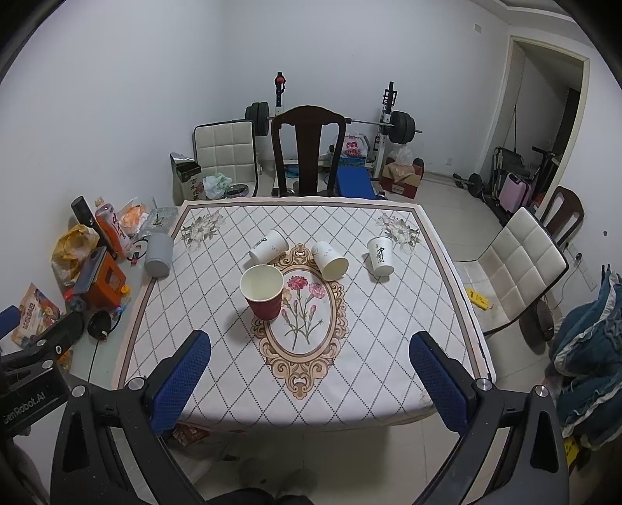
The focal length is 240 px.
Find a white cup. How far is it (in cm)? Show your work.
Position in the image: (331, 262)
Edges: (322, 241), (339, 278)
Size in pixels = √((339 - 322)² + (278 - 241)²) = 41 px
Physical size ≈ 10.2 cm
Distance from the camera = focal length · physical size / size in pixels = 240 · 10.2 / 41 = 59.7 cm
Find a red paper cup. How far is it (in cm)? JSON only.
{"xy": [262, 281], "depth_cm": 47.7}
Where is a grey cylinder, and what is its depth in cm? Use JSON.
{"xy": [158, 258], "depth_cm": 54.8}
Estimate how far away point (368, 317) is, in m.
0.543
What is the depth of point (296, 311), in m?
0.548
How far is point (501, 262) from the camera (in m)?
0.916
